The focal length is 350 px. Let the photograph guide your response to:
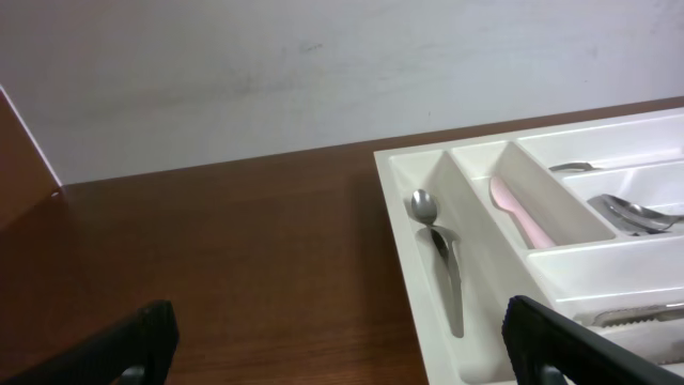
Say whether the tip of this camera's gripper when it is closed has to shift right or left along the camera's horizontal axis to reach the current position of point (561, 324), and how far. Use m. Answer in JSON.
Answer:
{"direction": "right", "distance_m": 0.048}

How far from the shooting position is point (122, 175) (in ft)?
2.085

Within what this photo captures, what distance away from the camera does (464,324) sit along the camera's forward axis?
0.277 m

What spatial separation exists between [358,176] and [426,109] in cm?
18.8

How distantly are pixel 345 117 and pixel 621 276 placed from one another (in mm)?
436

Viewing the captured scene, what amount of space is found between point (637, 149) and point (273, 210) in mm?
479

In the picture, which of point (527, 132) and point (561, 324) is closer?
point (561, 324)

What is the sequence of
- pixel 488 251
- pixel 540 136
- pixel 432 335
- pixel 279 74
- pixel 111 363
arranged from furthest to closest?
pixel 279 74
pixel 540 136
pixel 488 251
pixel 432 335
pixel 111 363

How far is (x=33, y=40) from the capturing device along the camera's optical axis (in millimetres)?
526

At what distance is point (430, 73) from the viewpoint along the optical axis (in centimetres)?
56.4

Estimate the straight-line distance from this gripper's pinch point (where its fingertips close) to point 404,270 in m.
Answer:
0.186

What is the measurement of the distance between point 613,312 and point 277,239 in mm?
324

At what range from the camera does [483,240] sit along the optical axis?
329 millimetres

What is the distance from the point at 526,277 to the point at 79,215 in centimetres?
61.2

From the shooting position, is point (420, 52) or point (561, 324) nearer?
point (561, 324)

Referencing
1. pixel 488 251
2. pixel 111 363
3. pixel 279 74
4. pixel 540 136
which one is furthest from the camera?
pixel 279 74

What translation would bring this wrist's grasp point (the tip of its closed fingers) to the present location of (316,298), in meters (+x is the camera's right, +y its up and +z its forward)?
(-0.024, -0.065, 0.228)

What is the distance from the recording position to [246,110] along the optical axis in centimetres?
58.5

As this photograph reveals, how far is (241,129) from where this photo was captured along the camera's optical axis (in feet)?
1.967

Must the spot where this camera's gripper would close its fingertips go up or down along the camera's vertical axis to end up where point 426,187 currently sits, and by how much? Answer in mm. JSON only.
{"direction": "up", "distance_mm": 41}

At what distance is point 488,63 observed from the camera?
55.9 centimetres

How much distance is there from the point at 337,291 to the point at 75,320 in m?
0.266

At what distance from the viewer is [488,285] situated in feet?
0.996

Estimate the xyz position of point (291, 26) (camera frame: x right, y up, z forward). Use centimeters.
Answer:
(-7.9, 25.4, 52.6)

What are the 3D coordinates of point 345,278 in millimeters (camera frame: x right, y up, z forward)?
(2, -84, 341)

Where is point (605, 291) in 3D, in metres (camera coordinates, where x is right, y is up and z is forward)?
(0.212, -0.079, 0.277)

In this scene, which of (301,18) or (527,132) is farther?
(301,18)
